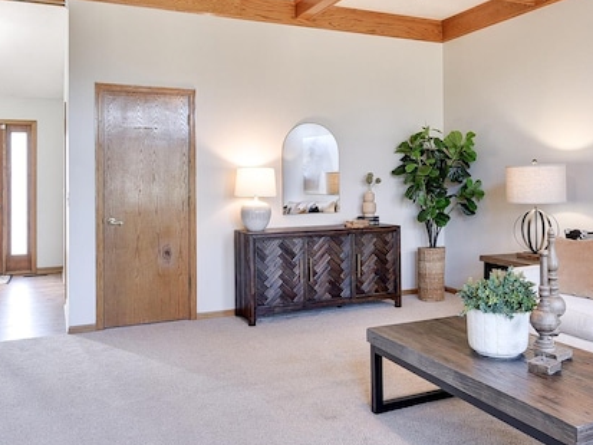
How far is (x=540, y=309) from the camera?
2250 millimetres

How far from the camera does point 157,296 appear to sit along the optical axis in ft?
16.9

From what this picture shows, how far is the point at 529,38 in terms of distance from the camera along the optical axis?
4.85 meters

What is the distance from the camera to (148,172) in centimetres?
509

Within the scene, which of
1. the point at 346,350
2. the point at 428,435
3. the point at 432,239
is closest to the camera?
the point at 428,435

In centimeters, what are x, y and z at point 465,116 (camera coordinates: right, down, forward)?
(167, -104, 572)

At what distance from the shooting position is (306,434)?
2800mm

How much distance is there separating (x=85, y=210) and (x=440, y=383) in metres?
3.42

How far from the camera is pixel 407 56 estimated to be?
5883 mm

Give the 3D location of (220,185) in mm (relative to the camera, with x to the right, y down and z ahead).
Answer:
(-655, -323, 5301)

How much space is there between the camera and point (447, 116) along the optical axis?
6.02m

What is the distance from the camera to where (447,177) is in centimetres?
558

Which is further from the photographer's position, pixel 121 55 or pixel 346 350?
pixel 121 55

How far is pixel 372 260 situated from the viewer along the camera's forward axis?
5.45 meters

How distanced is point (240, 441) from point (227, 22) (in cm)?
369

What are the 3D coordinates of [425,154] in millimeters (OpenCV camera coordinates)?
(1254, -661, 5682)

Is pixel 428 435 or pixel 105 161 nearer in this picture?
pixel 428 435

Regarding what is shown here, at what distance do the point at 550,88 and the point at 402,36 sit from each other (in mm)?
1724

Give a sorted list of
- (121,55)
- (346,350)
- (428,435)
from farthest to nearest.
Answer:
(121,55)
(346,350)
(428,435)

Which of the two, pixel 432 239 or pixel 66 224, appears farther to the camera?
pixel 432 239

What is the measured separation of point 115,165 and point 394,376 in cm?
286

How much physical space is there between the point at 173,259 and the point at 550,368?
11.9ft

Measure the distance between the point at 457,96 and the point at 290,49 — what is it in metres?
1.74
